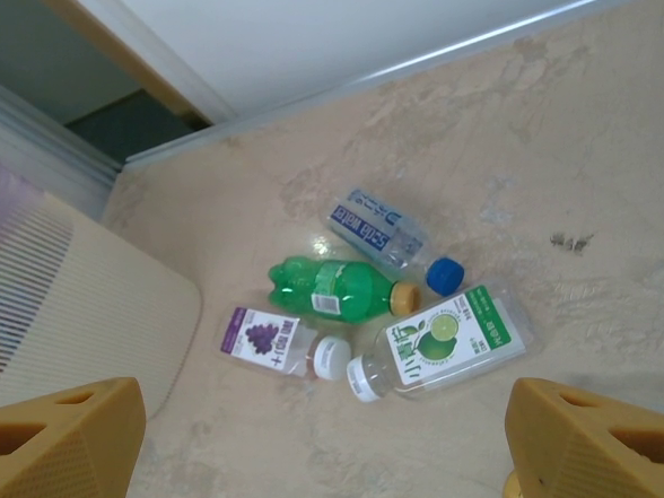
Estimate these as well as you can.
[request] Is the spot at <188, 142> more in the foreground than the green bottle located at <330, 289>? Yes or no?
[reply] no
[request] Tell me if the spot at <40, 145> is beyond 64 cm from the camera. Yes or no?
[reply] yes
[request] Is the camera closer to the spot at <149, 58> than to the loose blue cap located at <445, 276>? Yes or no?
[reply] no
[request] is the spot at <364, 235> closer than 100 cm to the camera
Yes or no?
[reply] yes
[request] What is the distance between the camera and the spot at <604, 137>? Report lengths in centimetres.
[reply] around 41.0 cm
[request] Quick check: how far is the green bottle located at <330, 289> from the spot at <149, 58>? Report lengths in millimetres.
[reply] around 577 mm
